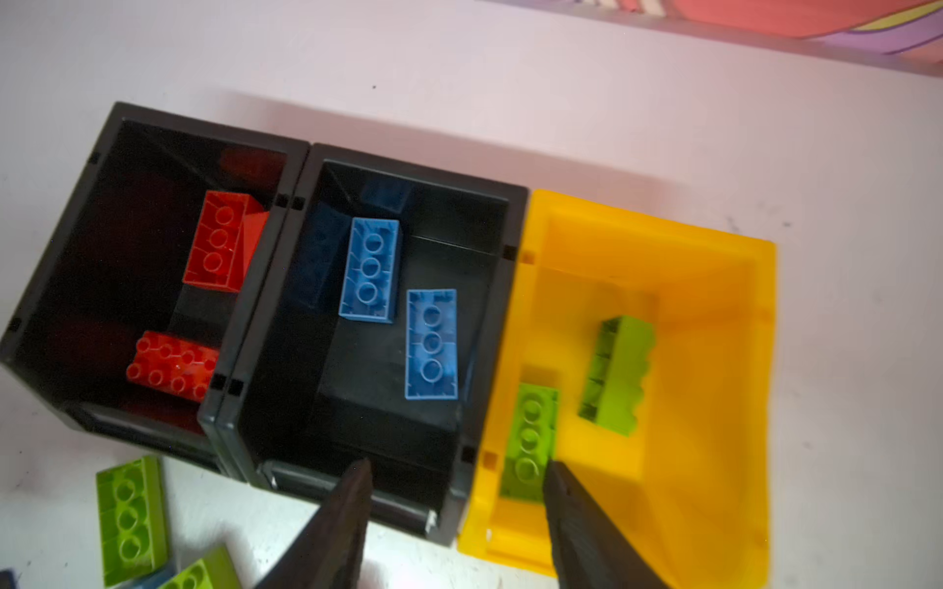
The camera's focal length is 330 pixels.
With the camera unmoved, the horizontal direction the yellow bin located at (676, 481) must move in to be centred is left.
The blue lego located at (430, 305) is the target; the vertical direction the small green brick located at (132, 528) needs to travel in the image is up.
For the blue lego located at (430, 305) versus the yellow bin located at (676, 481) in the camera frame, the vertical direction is up.
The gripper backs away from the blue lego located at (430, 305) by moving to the right.
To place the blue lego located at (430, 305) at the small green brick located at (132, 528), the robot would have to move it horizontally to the left in the image.
